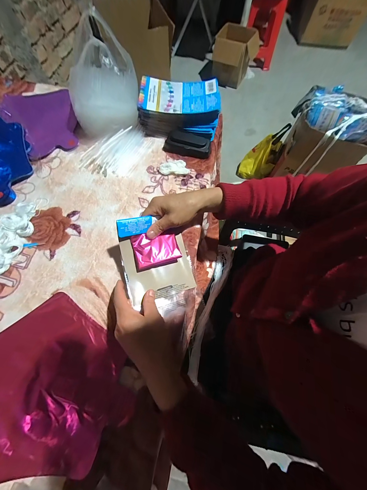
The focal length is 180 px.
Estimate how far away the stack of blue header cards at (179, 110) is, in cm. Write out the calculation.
Opposite edges: (137, 106), (220, 106)
Physical span ≈ 20.6 cm
Apparent span = 220 − 137 = 83 px
Depth = focal length × physical span / apparent span = 180 × 20.6 / 83 = 44.7 cm
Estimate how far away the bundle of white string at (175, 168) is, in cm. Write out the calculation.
Opposite edges: (158, 169), (189, 169)
Physical span ≈ 7.1 cm
Apparent span = 189 − 158 = 31 px
Depth = focal length × physical span / apparent span = 180 × 7.1 / 31 = 41.2 cm
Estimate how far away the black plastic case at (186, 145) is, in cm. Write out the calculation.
Opposite edges: (165, 140), (210, 150)
Physical span ≈ 11.0 cm
Apparent span = √((210 − 165)² + (150 − 140)²) = 46 px
Depth = focal length × physical span / apparent span = 180 × 11.0 / 46 = 43.0 cm
